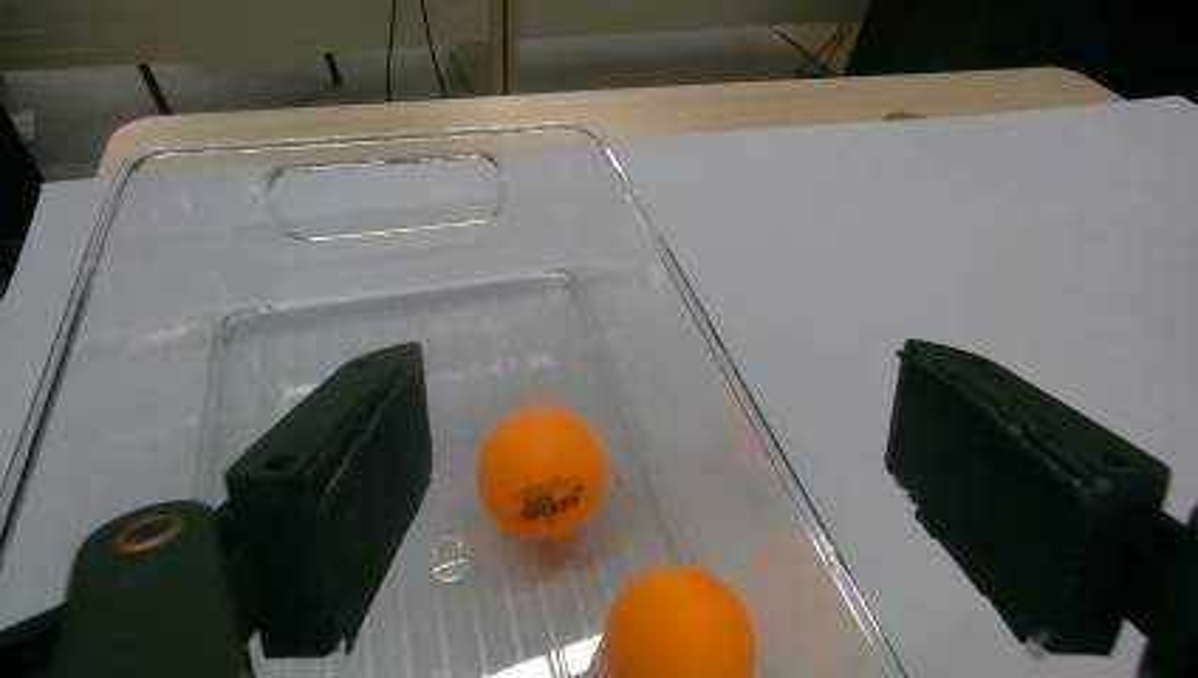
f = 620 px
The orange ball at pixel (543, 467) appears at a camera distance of 0.179 m.
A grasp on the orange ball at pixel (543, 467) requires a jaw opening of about 0.038 m.
